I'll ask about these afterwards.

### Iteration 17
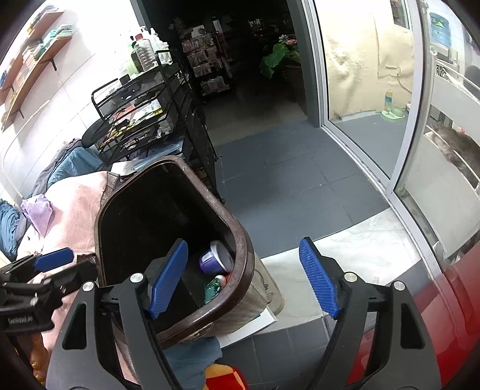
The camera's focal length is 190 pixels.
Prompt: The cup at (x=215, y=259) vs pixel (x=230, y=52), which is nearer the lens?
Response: the cup at (x=215, y=259)

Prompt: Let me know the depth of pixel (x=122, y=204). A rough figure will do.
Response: 32 cm


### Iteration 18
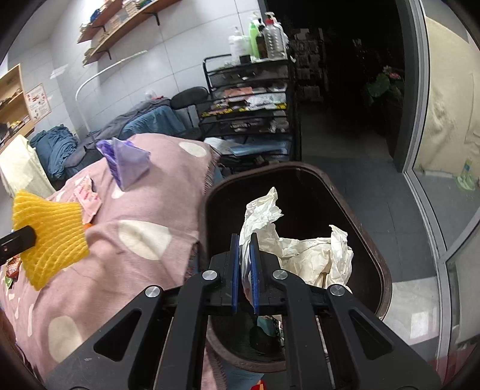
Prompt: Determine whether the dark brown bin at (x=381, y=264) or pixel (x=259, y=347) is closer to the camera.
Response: the dark brown bin at (x=381, y=264)

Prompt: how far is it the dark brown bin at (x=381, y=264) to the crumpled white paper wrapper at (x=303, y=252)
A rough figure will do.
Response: 11 cm

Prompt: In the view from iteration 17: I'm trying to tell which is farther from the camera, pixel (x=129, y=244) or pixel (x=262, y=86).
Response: pixel (x=262, y=86)


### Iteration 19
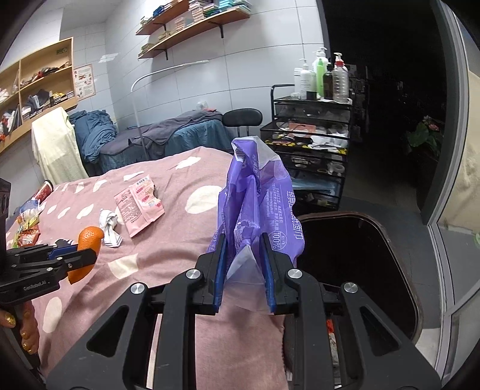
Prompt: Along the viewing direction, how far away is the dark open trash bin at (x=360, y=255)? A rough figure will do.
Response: 33 cm

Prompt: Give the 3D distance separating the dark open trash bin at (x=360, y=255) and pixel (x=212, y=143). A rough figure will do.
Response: 111 cm

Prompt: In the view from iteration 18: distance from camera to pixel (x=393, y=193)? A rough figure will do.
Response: 96 cm

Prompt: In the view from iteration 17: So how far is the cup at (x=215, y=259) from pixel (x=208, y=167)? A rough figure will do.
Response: 62 cm

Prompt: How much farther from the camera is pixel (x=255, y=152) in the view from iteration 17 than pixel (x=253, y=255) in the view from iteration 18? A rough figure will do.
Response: 126 cm

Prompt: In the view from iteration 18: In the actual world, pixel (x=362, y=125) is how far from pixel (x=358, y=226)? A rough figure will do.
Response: 223 cm

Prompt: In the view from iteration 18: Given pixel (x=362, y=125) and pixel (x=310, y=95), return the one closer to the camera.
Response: pixel (x=362, y=125)

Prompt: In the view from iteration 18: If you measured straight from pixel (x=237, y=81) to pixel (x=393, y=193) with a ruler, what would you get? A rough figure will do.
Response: 120 cm

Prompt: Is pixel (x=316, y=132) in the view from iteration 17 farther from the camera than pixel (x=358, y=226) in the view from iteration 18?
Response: yes

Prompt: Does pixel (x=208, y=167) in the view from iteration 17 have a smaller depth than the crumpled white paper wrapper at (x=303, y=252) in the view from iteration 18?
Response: no

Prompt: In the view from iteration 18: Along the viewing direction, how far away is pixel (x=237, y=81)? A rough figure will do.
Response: 63 cm

